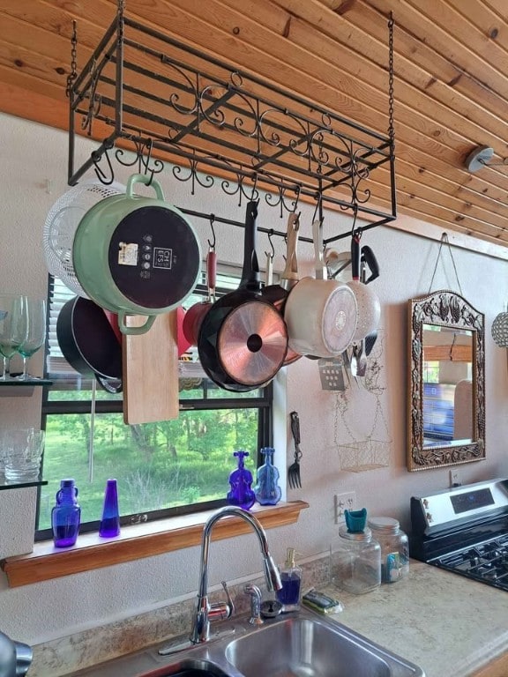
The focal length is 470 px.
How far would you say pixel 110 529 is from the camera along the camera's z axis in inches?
51.6

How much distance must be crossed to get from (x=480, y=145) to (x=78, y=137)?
1427 mm

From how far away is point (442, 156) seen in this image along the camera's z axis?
1.81 m

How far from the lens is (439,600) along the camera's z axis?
1.55 m

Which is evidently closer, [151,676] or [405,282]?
[151,676]

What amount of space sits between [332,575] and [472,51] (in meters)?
1.73

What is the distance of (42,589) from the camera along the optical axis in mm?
1177

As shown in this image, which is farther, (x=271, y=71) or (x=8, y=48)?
(x=271, y=71)

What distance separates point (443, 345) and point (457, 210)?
0.64 metres

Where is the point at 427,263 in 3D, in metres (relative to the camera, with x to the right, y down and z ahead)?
(0.83, -0.36, 2.27)

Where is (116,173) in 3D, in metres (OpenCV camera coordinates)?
(-0.40, -0.48, 1.37)

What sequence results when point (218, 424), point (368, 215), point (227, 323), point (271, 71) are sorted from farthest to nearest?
point (368, 215)
point (218, 424)
point (271, 71)
point (227, 323)

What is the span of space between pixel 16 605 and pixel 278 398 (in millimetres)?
979

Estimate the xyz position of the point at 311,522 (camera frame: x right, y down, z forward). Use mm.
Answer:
(209, 665, 1711)

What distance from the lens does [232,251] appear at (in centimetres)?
159

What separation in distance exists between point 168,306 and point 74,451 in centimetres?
71

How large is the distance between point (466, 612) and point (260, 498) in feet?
2.36

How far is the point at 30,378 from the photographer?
1.09 metres

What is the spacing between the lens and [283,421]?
169 centimetres

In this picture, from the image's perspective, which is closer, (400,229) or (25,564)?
(25,564)

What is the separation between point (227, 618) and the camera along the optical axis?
4.63 feet

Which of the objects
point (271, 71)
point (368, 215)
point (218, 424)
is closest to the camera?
point (271, 71)

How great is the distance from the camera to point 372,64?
1.34 m
